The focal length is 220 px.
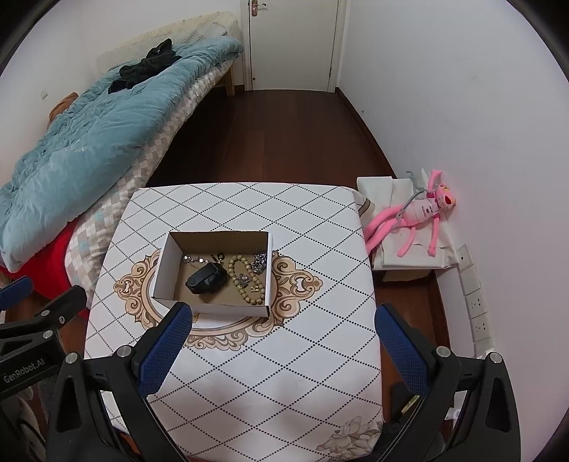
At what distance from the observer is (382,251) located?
68.8 cm

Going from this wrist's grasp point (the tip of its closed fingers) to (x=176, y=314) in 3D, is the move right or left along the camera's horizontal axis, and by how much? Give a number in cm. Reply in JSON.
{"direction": "left", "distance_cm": 5.1}

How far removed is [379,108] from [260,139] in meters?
0.818

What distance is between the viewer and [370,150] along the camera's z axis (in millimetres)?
1345

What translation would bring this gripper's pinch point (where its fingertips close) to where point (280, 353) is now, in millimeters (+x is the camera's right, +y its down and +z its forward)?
(-6, 137, 179)

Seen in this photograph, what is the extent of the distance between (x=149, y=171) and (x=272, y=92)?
180.1 centimetres

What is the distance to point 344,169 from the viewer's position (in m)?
1.211

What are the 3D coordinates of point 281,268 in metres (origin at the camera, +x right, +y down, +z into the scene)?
(-0.002, 0.048, 0.385)

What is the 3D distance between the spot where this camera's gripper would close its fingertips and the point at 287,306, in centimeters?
23.2

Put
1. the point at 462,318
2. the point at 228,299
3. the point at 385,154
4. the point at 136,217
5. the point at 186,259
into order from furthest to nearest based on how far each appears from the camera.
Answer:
the point at 385,154
the point at 462,318
the point at 136,217
the point at 186,259
the point at 228,299

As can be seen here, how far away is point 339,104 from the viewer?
1.745m

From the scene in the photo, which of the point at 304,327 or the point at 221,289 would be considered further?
the point at 221,289

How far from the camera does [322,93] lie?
187.4 centimetres

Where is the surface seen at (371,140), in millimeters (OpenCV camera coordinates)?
(609, -692, 1306)

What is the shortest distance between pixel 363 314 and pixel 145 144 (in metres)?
0.760

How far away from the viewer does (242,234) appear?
0.345 metres

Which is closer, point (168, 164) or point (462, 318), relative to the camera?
point (462, 318)

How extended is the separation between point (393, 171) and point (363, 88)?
0.786 m

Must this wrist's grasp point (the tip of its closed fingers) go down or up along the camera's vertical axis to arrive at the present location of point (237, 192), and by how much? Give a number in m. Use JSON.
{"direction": "up", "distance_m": 0.147}

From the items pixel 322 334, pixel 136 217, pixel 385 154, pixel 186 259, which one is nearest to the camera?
pixel 322 334

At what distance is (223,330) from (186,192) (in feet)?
1.087

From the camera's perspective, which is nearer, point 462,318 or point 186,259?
point 186,259

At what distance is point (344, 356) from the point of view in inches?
12.02

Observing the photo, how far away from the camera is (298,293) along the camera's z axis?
0.362 metres

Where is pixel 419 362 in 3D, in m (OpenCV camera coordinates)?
(0.052, 0.046, 0.062)

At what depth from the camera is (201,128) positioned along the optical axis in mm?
1438

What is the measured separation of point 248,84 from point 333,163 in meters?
1.412
